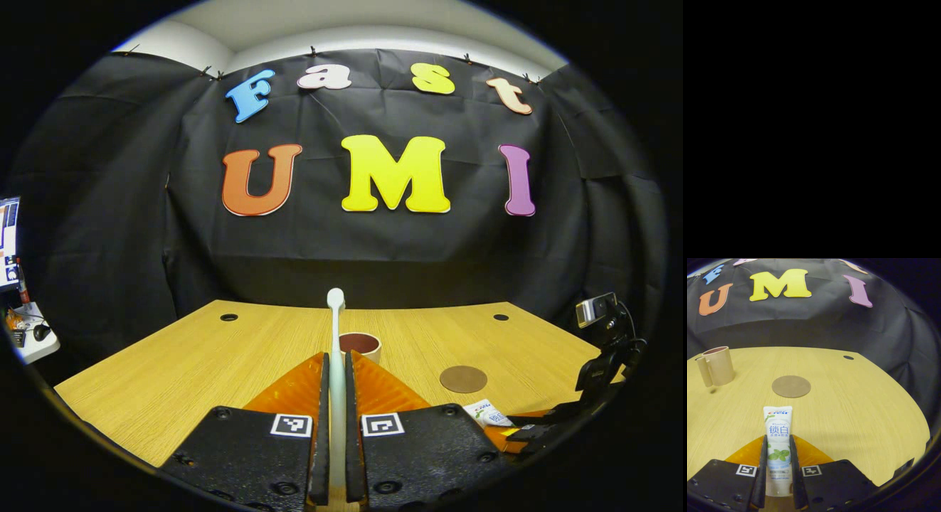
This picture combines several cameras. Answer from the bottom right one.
Depth-wise, which is further back, the coaster located at [791, 386] or the toothpaste located at [778, 434]?
[A] the coaster
[B] the toothpaste
[A]
How far away from the viewer does the cup located at [719, 365] sit?
[A] 37.9 cm
[B] 18.5 cm
[B]
Guess how far point [737, 367] is from the lens.
[A] 59.8 cm
[B] 30.6 cm
[B]
How far does point [842, 391] lie from the point of view of this shot?
[A] 91.3 cm
[B] 49.9 cm
[C] 167.2 cm
[D] 27.2 cm
[D]
